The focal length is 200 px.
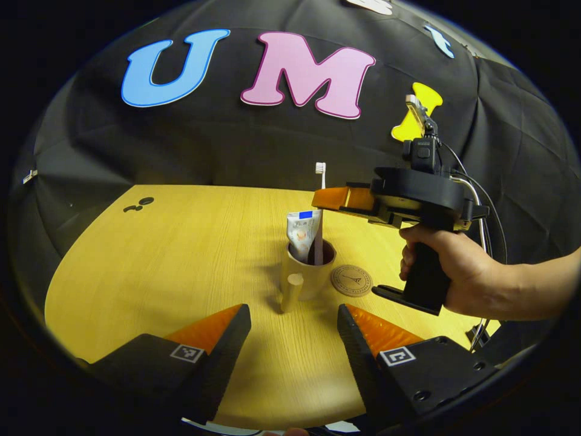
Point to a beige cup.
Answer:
(305, 279)

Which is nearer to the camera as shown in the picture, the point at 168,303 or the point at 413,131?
the point at 168,303

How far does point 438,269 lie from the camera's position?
0.471 feet

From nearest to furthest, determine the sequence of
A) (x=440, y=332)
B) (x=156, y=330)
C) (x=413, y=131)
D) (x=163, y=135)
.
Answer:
(x=156, y=330) < (x=440, y=332) < (x=163, y=135) < (x=413, y=131)

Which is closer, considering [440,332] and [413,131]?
[440,332]

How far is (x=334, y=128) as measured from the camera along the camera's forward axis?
20.13 inches

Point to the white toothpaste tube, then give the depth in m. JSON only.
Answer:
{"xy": [302, 232], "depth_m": 0.252}

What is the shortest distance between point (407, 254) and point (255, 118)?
504mm

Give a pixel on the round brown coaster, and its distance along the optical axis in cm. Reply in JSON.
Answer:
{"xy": [351, 280], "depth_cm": 35.7}

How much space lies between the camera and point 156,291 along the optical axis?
0.255m

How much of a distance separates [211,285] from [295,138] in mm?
482

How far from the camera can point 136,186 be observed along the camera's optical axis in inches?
20.84

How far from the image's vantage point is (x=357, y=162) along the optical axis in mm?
610

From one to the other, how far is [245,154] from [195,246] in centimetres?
33.8

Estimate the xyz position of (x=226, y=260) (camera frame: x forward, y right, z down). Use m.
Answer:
(0.355, -0.125, 0.094)

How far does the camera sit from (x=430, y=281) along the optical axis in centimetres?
14.6

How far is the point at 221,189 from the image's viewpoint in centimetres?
59.6

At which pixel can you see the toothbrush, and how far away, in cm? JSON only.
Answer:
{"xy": [321, 218], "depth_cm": 24.8}

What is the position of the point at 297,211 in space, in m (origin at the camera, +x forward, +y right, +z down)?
(0.555, 0.020, -0.021)

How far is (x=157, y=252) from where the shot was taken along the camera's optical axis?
0.329 meters

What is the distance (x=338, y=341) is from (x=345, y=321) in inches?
7.34

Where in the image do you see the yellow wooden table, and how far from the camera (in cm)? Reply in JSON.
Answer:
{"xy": [177, 255], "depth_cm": 33.7}
